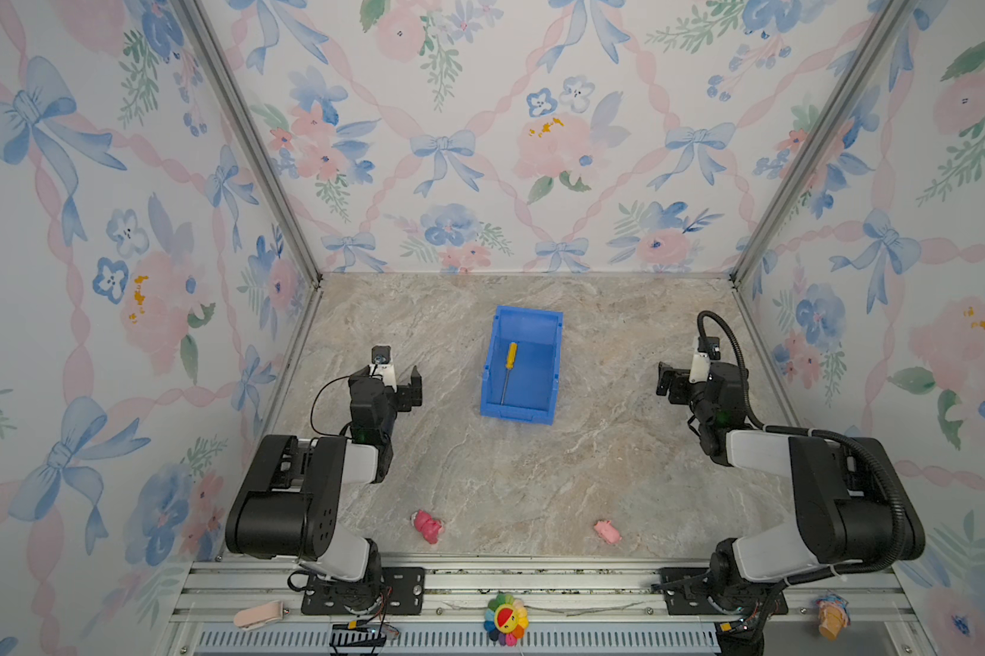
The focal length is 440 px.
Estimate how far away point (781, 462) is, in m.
0.564
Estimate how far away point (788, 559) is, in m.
0.547
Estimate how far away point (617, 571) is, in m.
0.791
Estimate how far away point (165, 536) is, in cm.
71.6
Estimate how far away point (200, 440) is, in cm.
79.7
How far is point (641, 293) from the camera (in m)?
1.189
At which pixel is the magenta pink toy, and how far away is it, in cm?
(431, 529), 79.1 cm
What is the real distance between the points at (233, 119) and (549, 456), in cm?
92.4
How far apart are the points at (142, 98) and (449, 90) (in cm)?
50.4
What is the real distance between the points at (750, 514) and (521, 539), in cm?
43.4
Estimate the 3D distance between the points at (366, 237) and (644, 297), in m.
0.748
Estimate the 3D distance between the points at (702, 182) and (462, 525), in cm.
91.2
